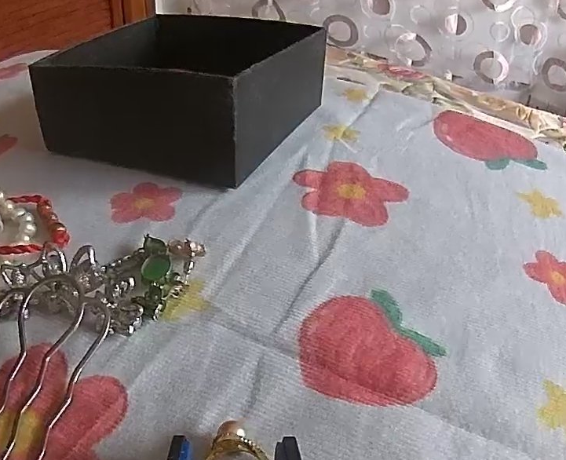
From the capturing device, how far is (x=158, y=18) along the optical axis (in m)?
0.32

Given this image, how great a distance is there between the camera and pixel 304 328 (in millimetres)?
166

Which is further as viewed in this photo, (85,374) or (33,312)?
(33,312)

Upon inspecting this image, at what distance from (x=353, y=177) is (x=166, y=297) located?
4.94 inches

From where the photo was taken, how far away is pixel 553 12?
1602 mm

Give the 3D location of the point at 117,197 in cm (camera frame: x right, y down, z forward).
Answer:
(-8.0, -1.8, 22.8)

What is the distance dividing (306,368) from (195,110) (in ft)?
0.41

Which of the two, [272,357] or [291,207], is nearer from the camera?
[272,357]

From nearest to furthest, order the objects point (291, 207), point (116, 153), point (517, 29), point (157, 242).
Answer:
point (157, 242)
point (291, 207)
point (116, 153)
point (517, 29)

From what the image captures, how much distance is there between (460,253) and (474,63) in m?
1.97

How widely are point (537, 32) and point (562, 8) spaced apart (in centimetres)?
16.6

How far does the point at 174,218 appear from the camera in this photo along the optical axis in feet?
0.70

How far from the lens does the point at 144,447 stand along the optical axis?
4.87 inches

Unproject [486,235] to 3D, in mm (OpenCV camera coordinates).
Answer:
(99, -1, 222)

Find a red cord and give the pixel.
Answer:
[0, 242]

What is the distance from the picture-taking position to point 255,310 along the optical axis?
171 mm

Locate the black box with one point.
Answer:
(180, 111)

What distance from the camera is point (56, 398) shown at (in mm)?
134

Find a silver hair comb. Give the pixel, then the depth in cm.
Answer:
[61, 286], 16.1 cm

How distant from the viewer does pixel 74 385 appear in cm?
13.9
